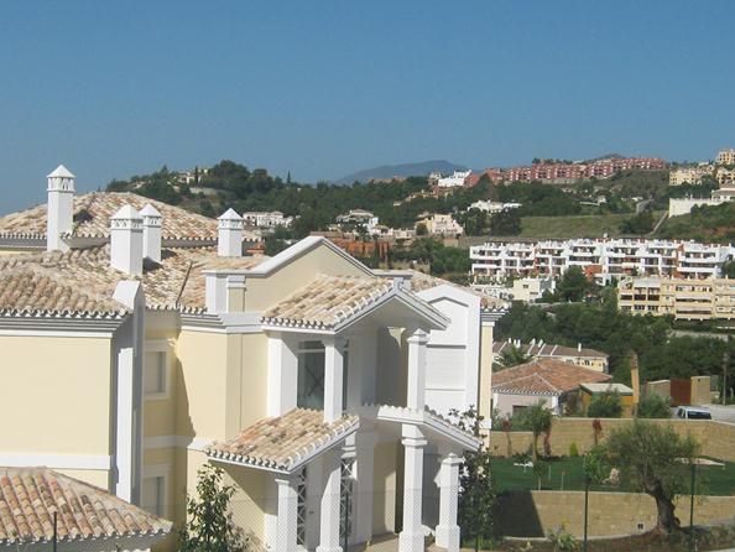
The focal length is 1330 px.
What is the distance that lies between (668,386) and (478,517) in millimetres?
36851

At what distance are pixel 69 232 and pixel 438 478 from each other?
787 centimetres

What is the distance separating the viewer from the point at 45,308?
1783 centimetres

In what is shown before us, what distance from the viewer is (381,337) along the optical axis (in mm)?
23303

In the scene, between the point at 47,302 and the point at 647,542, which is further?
the point at 647,542

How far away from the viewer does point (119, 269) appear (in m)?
21.0

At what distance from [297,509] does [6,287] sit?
5277mm

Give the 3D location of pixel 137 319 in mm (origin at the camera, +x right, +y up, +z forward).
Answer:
(-3214, -615, 18454)

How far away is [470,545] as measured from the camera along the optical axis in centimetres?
2224

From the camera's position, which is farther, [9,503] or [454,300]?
[454,300]

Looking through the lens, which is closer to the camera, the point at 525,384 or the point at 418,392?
the point at 418,392

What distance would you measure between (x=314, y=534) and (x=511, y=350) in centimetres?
5287

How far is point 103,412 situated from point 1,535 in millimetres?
3109

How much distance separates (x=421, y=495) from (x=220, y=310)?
443cm

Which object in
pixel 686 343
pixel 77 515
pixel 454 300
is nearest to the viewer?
pixel 77 515

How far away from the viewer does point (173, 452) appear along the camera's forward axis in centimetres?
2041

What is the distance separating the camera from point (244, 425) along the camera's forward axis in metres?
20.3

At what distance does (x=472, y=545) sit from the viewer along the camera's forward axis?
2219 centimetres

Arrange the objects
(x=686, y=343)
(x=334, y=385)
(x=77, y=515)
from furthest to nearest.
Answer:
1. (x=686, y=343)
2. (x=334, y=385)
3. (x=77, y=515)

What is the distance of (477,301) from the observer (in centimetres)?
2625

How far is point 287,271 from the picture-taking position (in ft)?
69.7

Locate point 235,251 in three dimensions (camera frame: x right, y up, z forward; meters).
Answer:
(-2.38, 0.43, 23.89)

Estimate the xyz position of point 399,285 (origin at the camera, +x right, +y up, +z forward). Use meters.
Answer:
(0.51, -0.15, 21.45)
